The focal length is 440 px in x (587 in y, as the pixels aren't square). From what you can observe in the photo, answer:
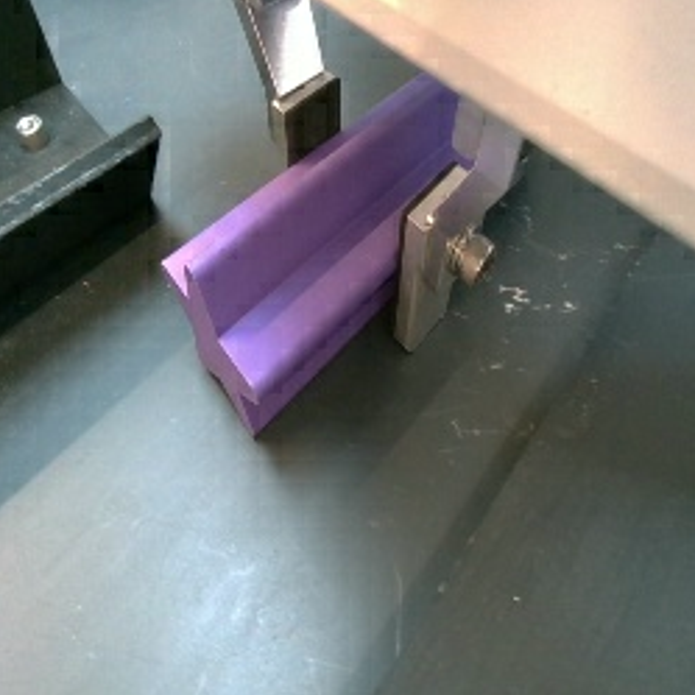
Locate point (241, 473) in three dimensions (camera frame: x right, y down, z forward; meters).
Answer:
(-0.029, 0.026, 0.118)

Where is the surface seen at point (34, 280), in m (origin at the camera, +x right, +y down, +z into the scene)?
(-0.106, -0.017, 0.145)

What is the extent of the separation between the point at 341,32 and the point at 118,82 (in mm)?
113

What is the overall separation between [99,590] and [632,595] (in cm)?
11.4

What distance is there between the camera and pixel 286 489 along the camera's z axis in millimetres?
117

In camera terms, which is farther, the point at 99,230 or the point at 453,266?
the point at 99,230

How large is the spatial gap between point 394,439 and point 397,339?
0.083ft

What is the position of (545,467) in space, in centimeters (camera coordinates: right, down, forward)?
(4.7, 2.1, 10.4)

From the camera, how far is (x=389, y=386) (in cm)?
13.2

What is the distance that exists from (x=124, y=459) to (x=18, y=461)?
0.097 ft

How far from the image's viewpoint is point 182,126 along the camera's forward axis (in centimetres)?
18.9

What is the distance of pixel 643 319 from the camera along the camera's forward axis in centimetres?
12.1

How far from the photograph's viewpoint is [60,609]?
0.335 feet

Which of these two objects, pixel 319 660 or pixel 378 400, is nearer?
pixel 319 660

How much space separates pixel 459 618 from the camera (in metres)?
0.09

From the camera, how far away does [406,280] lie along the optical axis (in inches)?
4.80

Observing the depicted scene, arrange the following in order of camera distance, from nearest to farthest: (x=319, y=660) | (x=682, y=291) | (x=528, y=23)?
(x=528, y=23) → (x=319, y=660) → (x=682, y=291)

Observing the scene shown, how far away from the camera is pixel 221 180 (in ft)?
0.57

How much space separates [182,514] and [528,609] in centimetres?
8.4

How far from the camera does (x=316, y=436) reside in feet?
0.41

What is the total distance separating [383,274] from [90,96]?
0.17 m

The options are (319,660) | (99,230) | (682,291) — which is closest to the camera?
(319,660)
